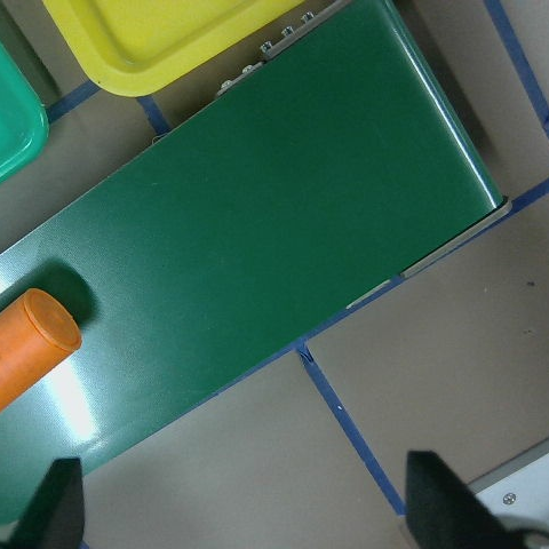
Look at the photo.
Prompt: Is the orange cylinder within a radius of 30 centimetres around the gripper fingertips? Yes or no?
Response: Yes.

